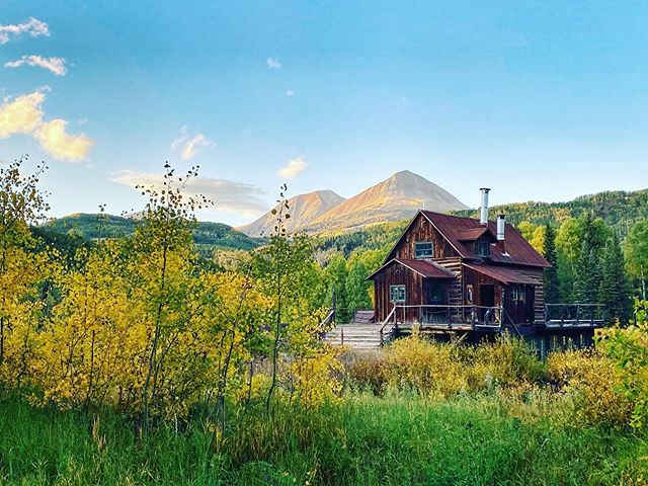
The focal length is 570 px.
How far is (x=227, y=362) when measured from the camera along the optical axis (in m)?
8.05

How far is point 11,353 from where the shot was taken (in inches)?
380

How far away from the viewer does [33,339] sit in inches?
378

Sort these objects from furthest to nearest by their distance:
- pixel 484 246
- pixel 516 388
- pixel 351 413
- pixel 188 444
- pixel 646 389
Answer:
pixel 484 246
pixel 516 388
pixel 351 413
pixel 188 444
pixel 646 389

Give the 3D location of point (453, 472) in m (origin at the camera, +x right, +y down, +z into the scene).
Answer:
(1.61, 2.85, 7.09)

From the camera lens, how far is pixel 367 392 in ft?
45.3

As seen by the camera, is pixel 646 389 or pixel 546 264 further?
pixel 546 264

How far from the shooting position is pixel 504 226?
38375 mm

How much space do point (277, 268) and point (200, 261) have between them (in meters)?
1.66

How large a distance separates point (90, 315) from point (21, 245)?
250cm

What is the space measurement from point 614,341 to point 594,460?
110 inches

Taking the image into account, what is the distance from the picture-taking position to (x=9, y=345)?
9.70m

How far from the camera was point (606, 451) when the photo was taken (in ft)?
27.4

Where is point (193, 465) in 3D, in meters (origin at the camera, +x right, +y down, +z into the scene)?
(-1.60, 2.73, 7.00)

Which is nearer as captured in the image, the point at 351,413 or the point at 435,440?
the point at 435,440

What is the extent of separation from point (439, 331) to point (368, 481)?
20978 mm

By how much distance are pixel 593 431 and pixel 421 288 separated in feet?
73.4

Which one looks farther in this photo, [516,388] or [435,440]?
[516,388]

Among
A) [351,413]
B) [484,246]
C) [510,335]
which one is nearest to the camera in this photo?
[351,413]

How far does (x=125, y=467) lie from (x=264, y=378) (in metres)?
4.59

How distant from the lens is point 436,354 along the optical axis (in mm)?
17656

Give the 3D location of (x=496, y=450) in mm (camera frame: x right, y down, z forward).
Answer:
(2343, 2810, 7738)

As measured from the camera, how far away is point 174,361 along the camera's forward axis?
845cm
